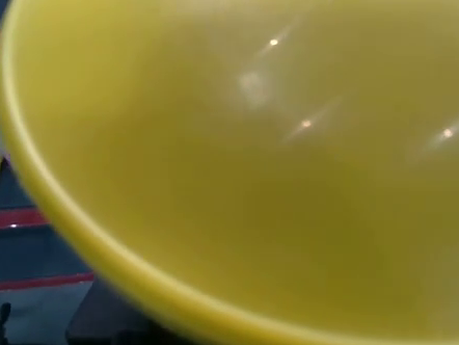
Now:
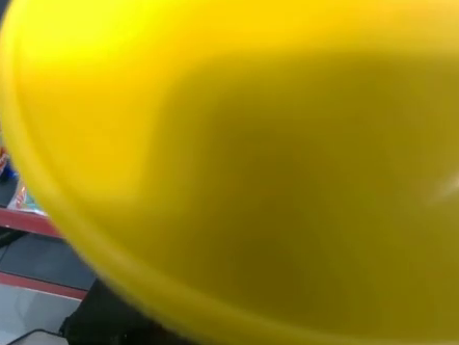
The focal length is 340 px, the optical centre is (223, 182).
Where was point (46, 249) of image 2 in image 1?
out of view
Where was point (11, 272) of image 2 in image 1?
out of view
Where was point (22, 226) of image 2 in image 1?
out of view
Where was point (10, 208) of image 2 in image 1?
out of view
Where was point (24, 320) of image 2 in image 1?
out of view
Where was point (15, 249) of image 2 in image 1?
out of view
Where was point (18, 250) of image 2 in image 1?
out of view
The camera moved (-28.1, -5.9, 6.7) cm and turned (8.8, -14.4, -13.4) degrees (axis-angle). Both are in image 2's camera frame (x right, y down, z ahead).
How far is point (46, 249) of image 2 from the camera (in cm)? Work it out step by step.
In image 1: out of view, so can't triangulate
Estimated depth: about 105.4 cm
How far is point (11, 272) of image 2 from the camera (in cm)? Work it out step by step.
In image 1: out of view, so can't triangulate
Estimated depth: about 102.9 cm
